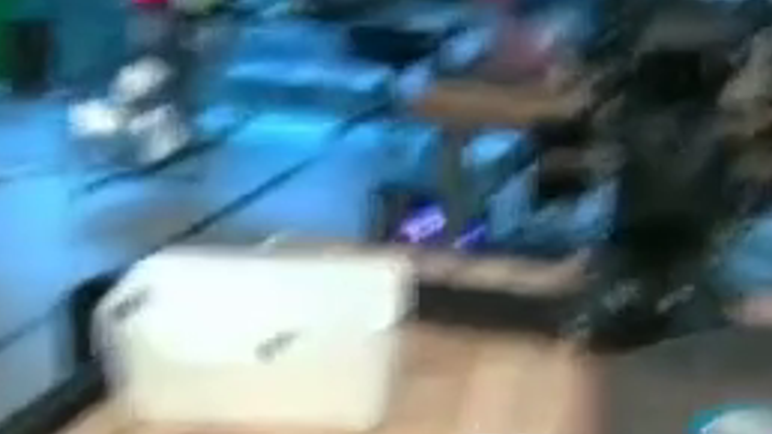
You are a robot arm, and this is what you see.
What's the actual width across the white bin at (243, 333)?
0.199 m
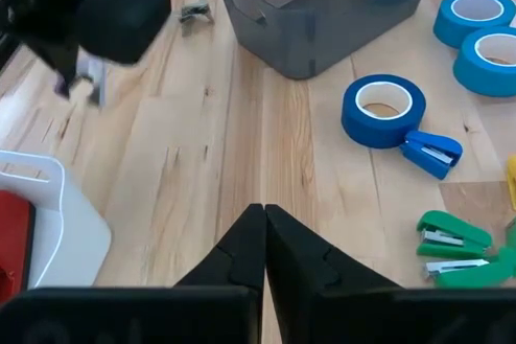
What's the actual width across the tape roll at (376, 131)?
0.061 m
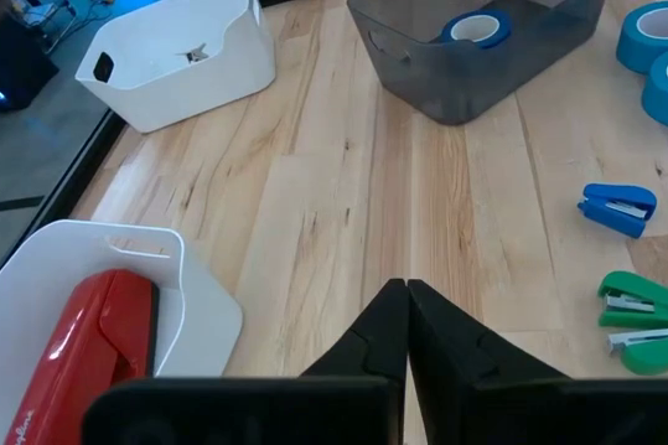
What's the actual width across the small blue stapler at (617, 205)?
0.027 m
